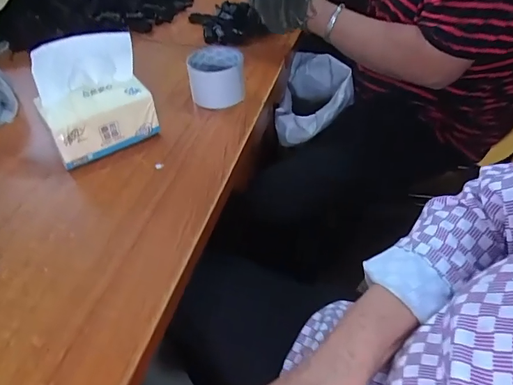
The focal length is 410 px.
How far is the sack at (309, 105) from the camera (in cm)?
90.6
